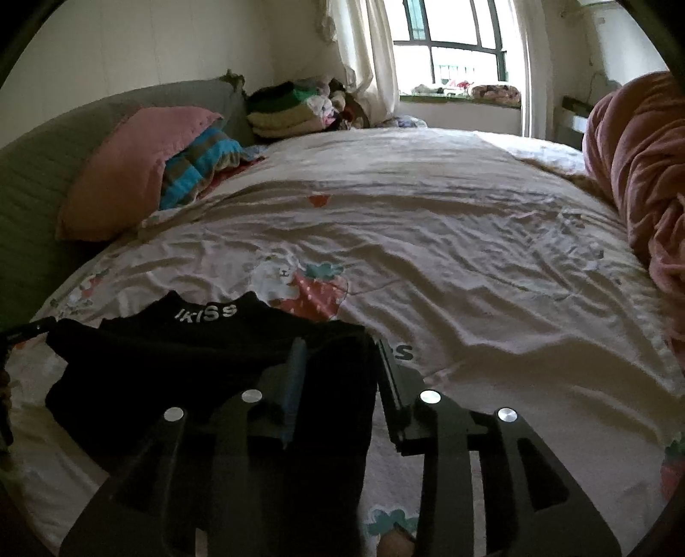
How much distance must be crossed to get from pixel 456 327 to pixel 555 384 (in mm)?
115

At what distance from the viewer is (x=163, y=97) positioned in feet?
2.76

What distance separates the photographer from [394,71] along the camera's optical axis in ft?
5.64

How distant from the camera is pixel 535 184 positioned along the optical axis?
0.50 meters

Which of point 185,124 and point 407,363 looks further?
point 185,124

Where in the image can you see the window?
(449,52)

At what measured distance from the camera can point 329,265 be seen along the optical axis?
0.34 m

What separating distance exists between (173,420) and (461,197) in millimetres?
507

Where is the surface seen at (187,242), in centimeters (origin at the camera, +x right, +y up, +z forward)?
(-31.6, 8.0, 47.1)

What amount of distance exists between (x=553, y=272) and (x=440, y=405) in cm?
31.0

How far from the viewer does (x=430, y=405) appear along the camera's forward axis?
0.230ft

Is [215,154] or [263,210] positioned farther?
[215,154]

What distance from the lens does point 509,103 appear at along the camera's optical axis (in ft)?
5.67

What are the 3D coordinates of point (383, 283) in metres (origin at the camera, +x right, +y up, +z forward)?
(0.049, -0.002, 0.300)

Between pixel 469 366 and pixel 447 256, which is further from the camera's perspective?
pixel 447 256

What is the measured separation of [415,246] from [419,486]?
0.28 m

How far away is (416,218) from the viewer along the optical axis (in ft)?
1.31

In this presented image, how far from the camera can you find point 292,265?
1.185 feet
